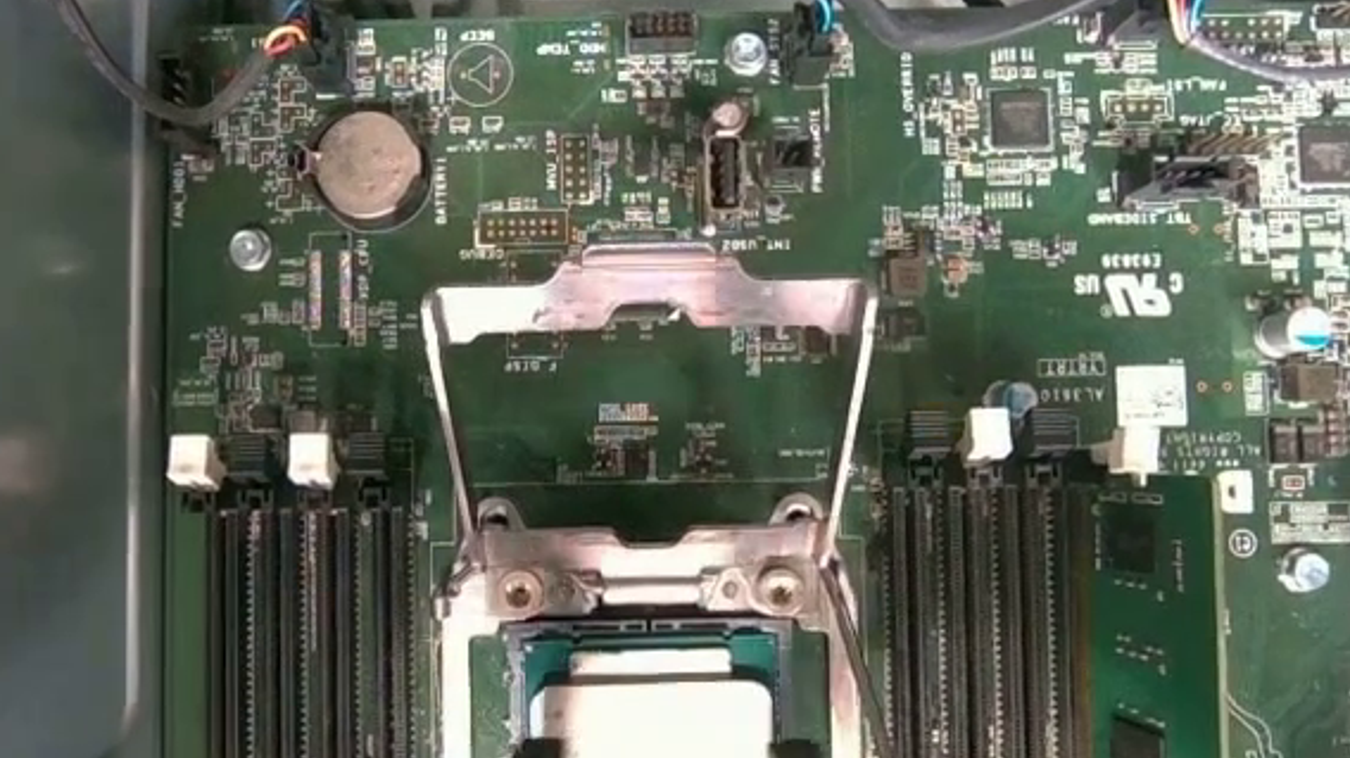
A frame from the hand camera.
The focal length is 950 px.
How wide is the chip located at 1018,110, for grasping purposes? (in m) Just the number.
0.011
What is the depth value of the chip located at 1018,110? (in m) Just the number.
0.177
